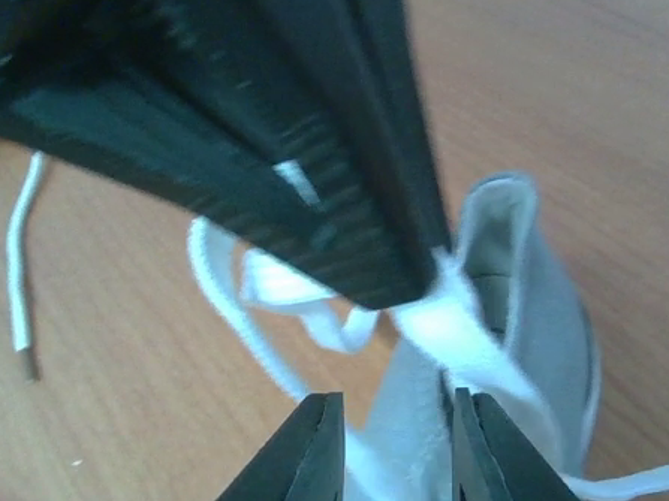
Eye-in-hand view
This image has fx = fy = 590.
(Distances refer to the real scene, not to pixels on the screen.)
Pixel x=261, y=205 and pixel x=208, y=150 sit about 1 centimeter from each other.
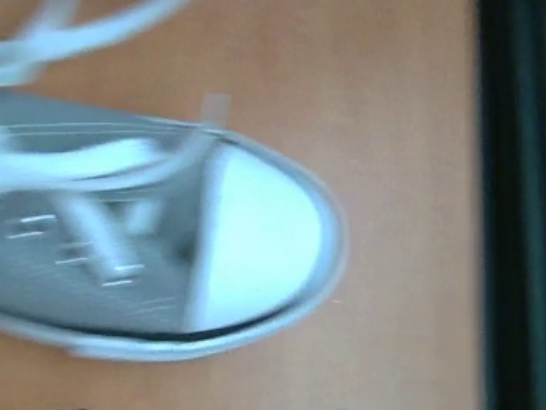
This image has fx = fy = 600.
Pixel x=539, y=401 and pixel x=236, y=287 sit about 17 centimeters from each other.
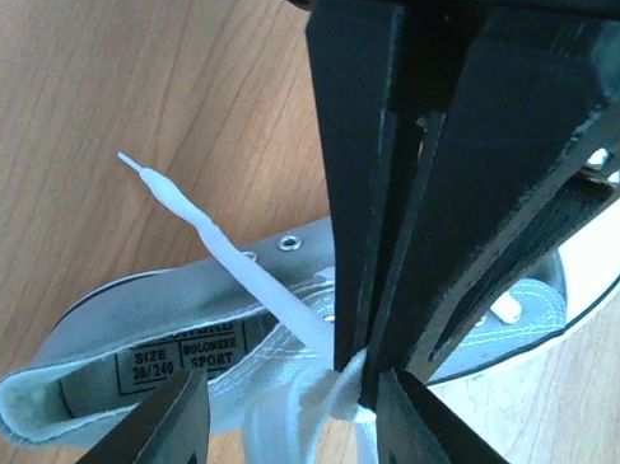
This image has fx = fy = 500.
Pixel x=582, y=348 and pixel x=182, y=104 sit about 22 centimeters from each other.
